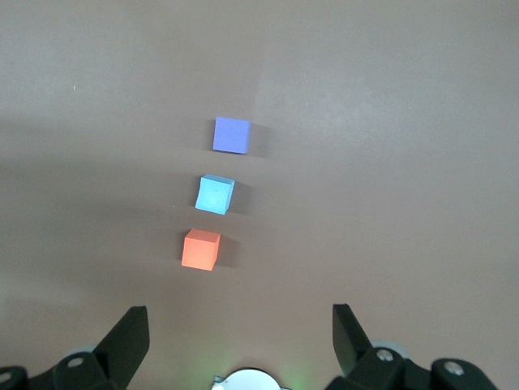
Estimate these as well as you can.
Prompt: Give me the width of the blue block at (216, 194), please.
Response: 6.3 cm

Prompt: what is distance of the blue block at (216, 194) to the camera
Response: 60.0 cm

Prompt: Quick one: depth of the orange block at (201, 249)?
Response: 62.5 cm

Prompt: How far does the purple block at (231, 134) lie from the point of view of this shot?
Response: 57.4 cm

